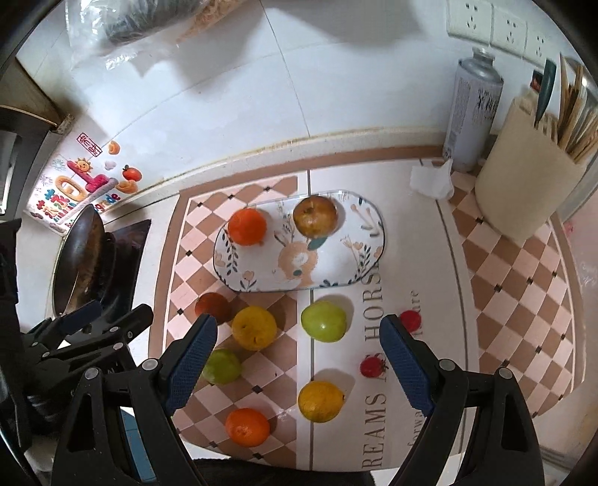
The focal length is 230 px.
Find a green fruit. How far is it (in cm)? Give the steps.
Pixel: (322, 319)
Edges: (301, 321), (346, 321)
Apparent size = 346 - 301 = 45 px
True size: about 5.7 cm
Depth = focal length * true size / apparent size = 230 * 5.7 / 45 = 29.1 cm
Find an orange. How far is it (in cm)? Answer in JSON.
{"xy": [247, 427], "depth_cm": 23.8}
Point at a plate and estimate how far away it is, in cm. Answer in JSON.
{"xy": [289, 260], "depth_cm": 36.2}
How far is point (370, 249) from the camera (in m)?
0.327
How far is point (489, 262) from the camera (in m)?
0.276
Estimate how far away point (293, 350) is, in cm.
31.4
